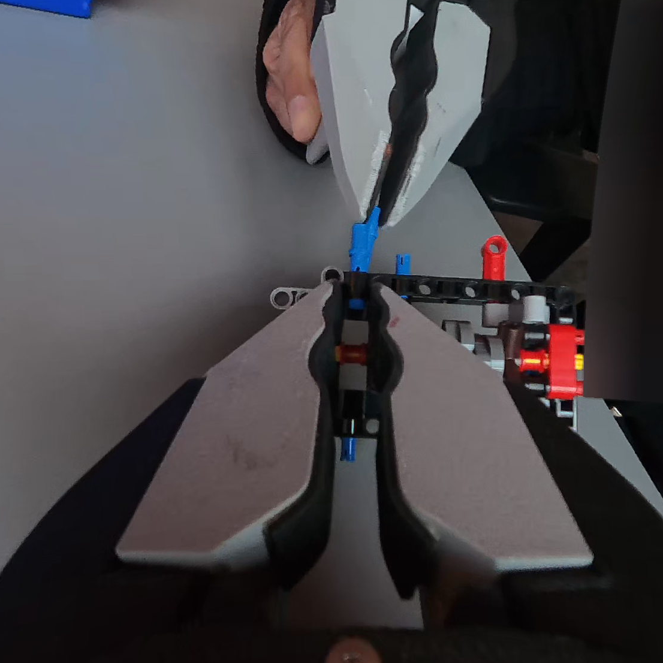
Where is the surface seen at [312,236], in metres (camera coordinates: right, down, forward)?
(-0.009, -0.047, 0.241)

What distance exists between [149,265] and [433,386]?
0.465 feet

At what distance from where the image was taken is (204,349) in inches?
7.23

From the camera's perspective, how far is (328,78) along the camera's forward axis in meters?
0.147

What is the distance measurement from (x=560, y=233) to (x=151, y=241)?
427 mm

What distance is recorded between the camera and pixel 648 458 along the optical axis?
289mm

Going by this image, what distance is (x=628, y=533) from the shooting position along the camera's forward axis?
65 millimetres

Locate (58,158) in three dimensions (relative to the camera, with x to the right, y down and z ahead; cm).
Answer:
(-11.2, -7.1, 20.6)

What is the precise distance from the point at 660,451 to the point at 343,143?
27.6 centimetres

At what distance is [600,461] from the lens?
0.076 meters

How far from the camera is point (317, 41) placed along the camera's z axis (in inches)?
5.92

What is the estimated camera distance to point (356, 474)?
0.589 ft

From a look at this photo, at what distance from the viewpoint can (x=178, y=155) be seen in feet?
0.771

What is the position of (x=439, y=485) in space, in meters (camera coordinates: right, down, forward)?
(0.017, 0.024, 0.073)

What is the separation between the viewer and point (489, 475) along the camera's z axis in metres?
0.074
